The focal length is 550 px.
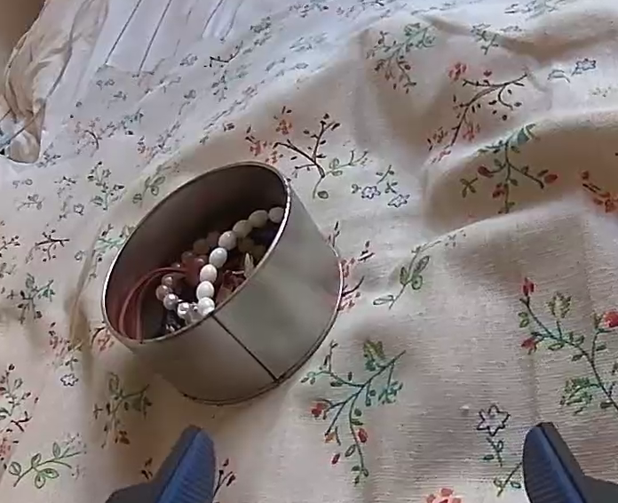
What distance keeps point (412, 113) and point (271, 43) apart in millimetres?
241

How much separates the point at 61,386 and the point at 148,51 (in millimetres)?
549

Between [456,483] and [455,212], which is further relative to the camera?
[455,212]

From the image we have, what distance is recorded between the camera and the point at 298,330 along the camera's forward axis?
213mm

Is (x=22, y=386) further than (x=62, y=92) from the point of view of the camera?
No

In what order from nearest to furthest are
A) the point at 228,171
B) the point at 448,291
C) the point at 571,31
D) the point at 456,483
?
the point at 456,483
the point at 448,291
the point at 571,31
the point at 228,171

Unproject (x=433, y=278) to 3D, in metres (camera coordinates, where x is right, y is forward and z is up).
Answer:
(0.044, 0.192, -0.009)

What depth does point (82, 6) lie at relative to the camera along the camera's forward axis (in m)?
0.766

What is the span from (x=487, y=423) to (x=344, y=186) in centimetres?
15.4

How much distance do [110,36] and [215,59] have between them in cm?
27.9

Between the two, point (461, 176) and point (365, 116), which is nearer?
point (461, 176)

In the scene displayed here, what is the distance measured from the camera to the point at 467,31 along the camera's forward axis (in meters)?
0.252

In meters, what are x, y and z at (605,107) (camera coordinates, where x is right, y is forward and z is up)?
(0.101, 0.166, 0.052)

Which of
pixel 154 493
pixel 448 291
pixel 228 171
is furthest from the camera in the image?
pixel 228 171

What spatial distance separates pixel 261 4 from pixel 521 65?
0.487 meters

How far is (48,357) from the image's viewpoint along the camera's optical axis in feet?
1.195

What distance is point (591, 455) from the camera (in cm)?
12.5

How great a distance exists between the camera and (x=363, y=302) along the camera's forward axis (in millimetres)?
218

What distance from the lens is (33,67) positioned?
2.489 feet

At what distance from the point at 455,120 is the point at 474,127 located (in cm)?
1.5

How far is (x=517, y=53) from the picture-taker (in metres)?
0.223

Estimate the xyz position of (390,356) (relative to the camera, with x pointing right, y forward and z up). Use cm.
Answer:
(2.7, 18.2, -3.6)

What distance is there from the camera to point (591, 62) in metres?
0.199
